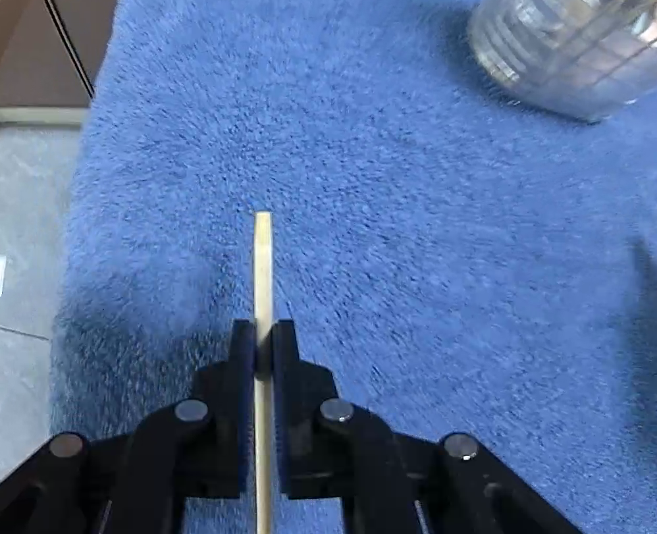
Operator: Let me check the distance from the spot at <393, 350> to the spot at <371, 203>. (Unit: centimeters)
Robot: 6.9
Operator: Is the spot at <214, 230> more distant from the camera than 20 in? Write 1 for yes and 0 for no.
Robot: 0
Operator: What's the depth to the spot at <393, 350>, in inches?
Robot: 7.1
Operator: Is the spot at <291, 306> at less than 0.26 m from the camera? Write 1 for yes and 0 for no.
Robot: 1
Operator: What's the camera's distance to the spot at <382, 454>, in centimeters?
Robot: 7.2
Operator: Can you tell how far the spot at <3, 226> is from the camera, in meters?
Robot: 0.533
